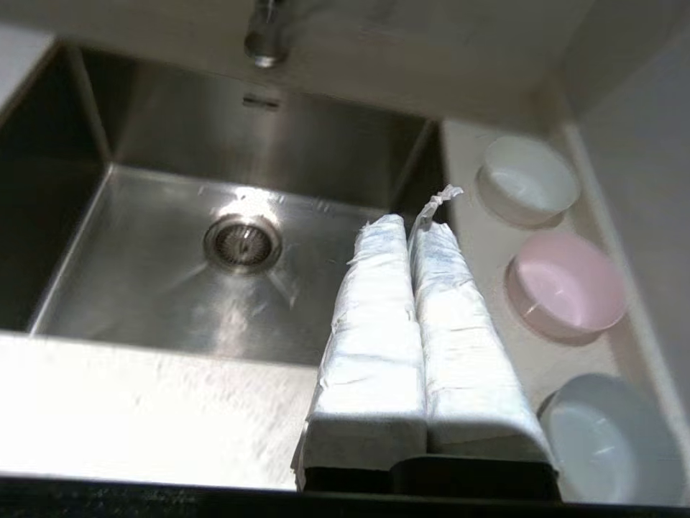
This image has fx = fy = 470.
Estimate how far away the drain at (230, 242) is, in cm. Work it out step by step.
True size ≈ 11.6 cm
Endpoints: (203, 240), (281, 248)
Apparent size = √((281 − 203)² + (248 − 240)²) = 78 px
Depth = focal length × true size / apparent size = 470 × 11.6 / 78 = 69.9 cm
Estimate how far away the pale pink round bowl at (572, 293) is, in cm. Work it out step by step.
True size ≈ 11.9 cm
Endpoints: (519, 249), (610, 326)
Apparent size = √((610 − 519)² + (326 − 249)²) = 119 px
Depth = focal length × true size / apparent size = 470 × 11.9 / 119 = 47.0 cm
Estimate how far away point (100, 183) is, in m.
0.70
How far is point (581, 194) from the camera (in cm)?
59.0
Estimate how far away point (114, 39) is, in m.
0.60
